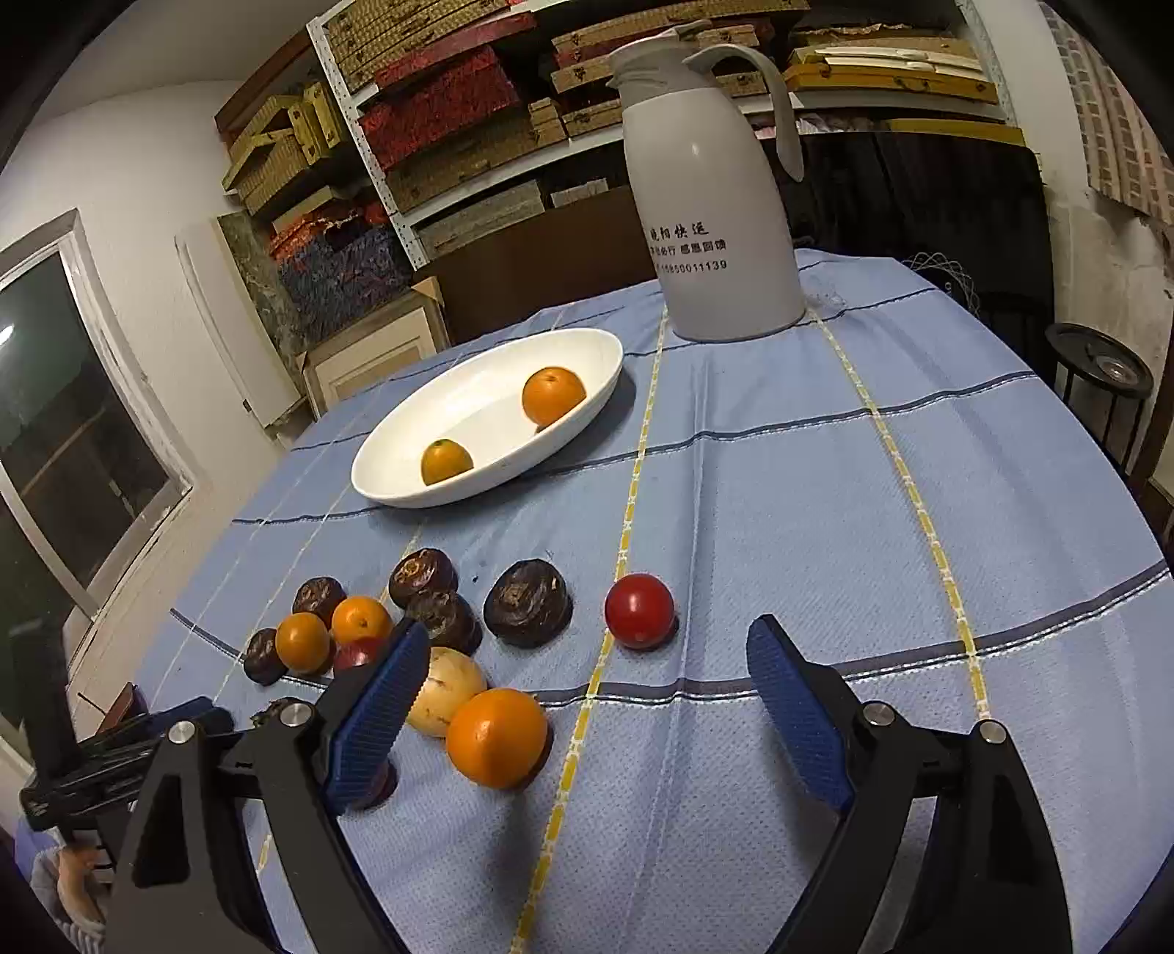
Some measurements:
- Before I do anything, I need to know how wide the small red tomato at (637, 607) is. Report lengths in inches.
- 1 inch
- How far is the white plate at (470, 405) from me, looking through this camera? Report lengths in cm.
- 44 centimeters
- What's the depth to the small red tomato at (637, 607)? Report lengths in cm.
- 17 centimeters
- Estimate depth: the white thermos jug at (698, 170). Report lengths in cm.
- 29 centimeters
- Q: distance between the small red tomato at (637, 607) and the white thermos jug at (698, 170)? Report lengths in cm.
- 34 centimeters
